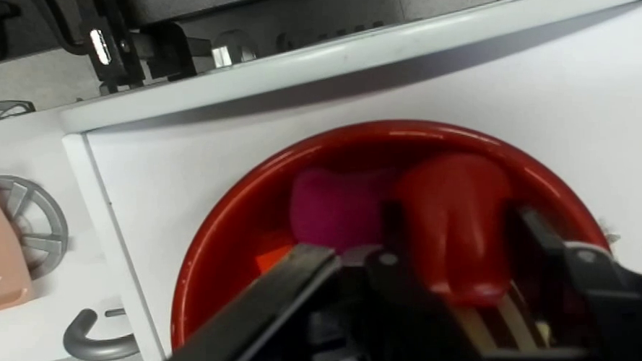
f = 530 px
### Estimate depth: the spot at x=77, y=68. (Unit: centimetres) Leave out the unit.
105.9

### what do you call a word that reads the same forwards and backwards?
a palindrome

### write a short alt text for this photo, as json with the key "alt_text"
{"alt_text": "a robot gripper reaching among colorful objects, seen from above over a white surface"}

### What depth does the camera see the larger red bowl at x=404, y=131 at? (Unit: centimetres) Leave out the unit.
16.7

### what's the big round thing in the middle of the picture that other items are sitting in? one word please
bowl

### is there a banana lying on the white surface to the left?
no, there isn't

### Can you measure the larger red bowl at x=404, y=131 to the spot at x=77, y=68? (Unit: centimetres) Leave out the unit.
103.6

